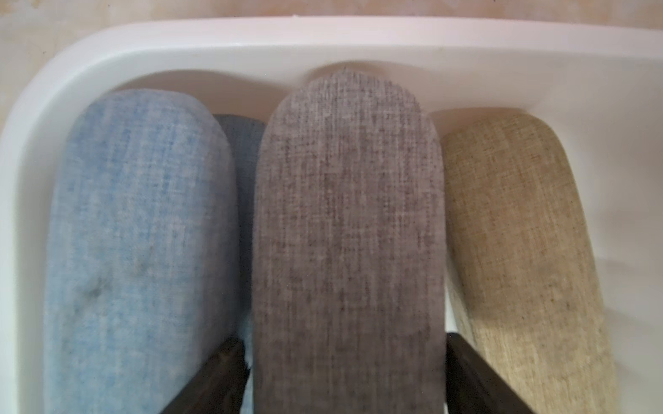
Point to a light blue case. (137, 256)
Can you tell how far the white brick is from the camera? I don't see any white brick in this image.
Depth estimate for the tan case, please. 0.119 m.
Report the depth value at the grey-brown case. 0.081 m.
